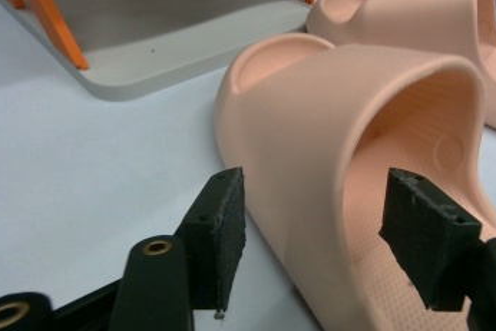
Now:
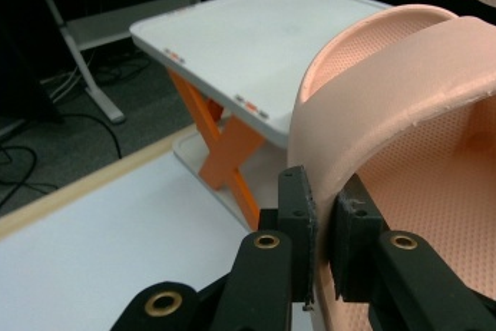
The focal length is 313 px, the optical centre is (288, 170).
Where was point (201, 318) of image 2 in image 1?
on the gripper
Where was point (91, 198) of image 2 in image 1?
out of view
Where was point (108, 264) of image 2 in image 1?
out of view
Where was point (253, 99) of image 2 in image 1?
out of view
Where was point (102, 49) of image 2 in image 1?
out of view
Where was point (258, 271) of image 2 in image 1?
on the gripper
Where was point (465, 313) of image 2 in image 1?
on the gripper
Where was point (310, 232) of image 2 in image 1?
on the gripper
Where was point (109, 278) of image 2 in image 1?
out of view
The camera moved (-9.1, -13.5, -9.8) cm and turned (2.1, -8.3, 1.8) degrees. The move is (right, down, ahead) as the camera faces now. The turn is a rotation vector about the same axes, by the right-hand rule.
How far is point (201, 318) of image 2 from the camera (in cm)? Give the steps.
Match in image 1: it moves with the camera, so can't triangulate
Depth by eye ≈ 5.9 cm
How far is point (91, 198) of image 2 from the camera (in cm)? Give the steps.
Match in image 1: out of view, so can't triangulate
Depth by eye ≈ 38.2 cm
